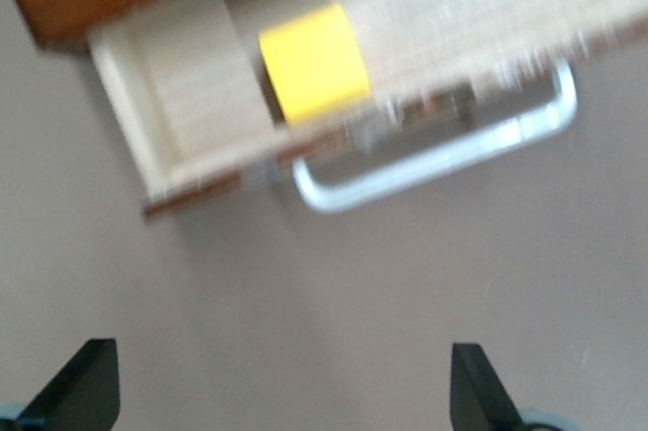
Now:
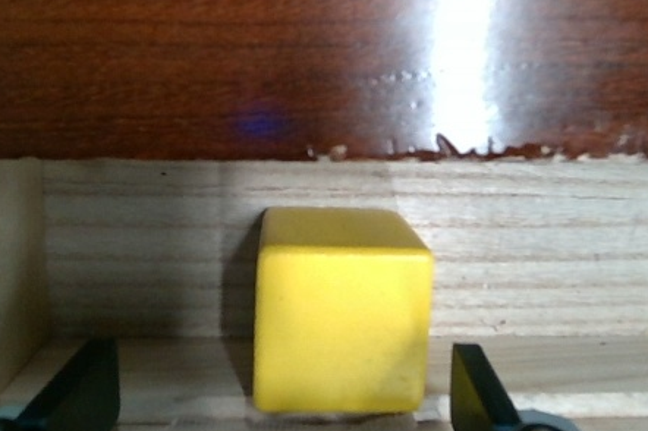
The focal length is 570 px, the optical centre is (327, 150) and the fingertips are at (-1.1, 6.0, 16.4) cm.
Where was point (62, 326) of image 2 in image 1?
[189, 149]
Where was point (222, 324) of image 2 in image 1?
[271, 116]
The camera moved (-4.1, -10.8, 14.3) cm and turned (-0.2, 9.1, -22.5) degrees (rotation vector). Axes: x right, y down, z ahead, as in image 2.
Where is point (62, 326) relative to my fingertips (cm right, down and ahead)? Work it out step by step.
In image 1: (189, 149)
Lens distortion: small
Without the rotation = (189, 149) rotated by (0.2, -9.1, 22.5) degrees = (103, 73)
Parallax in y = 73 - 326 = -253 px
Pixels from centre = 73 - 150 = -77 px
Depth = (focal length × move down - pixels from centre × move ahead) / parallax = (570 × (-10.8) - (-77) × 14.3) / (-253) = (-6156 - (-1101.1)) / (-253) = -5054.9 / (-253) = 20.0 cm
Right of the camera = (x - centre x) × depth / focal length = (62 - 327) × 20.0 / 570 = -9.3 cm
Down from the camera = (y - centre y) × depth / focal length = (326 - 150) × 20.0 / 570 = 6.2 cm
Offset = (right, down, depth) - fingertips = (-9.3, 6.2, 20.0) - (-1.1, 6.0, 16.4) = (-8.2, 0.2, 3.6) cm
Is that point where the fingertips would close? no
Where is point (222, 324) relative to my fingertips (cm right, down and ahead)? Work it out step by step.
In image 1: (271, 116)
Lens distortion: small
Without the rotation = (271, 116) rotated by (0.2, -9.1, 22.5) degrees = (198, 76)
Parallax in y = 76 - 324 = -248 px
Pixels from centre = 76 - 150 = -74 px
Depth = (focal length × move down - pixels from centre × move ahead) / parallax = (570 × (-10.8) - (-74) × 14.3) / (-248) = (-6156 - (-1058.2)) / (-248) = -5097.8 / (-248) = 20.6 cm
Right of the camera = (x - centre x) × depth / focal length = (222 - 327) × 20.6 / 570 = -3.8 cm
Down from the camera = (y - centre y) × depth / focal length = (324 - 150) × 20.6 / 570 = 6.3 cm
Offset = (right, down, depth) - fingertips = (-3.8, 6.3, 20.6) - (-1.1, 6.0, 16.4) = (-2.7, 0.3, 4.2) cm
Is that point where the fingertips would close? no
